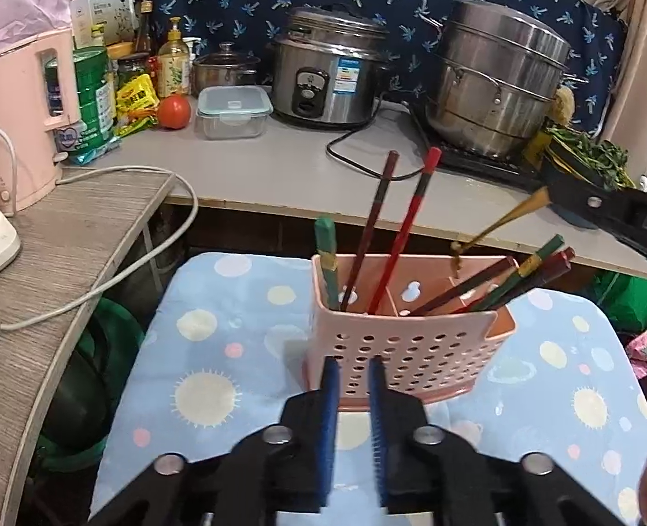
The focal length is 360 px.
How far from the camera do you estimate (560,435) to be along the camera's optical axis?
304 mm

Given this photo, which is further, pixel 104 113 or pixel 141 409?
pixel 104 113

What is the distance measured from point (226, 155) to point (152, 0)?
0.69 m

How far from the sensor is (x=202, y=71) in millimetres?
782

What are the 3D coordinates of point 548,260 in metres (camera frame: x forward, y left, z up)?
(0.205, -0.151, 0.003)

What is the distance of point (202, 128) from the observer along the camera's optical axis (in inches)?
27.39

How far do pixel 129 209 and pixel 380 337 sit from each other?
36.6 cm

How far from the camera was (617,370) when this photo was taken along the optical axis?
0.38m

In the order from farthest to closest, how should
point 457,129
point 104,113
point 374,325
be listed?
point 457,129 → point 104,113 → point 374,325

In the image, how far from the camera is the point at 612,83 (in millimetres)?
714

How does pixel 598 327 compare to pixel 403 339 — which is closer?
pixel 403 339

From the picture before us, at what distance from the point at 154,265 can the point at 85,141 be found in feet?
0.90

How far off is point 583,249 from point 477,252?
24.9 centimetres

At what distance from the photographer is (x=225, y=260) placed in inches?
18.54

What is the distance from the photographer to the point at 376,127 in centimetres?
82.8

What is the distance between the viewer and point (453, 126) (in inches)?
26.29

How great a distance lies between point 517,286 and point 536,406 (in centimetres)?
21.6

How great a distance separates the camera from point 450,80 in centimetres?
61.9

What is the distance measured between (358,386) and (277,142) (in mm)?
526

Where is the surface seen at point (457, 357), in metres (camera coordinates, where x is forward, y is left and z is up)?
(0.287, -0.116, -0.083)

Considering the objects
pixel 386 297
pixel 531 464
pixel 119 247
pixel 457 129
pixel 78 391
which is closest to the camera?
pixel 531 464

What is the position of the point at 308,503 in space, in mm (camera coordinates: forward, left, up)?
(67, 4, -54)

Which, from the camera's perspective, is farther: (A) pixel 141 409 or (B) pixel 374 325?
(A) pixel 141 409
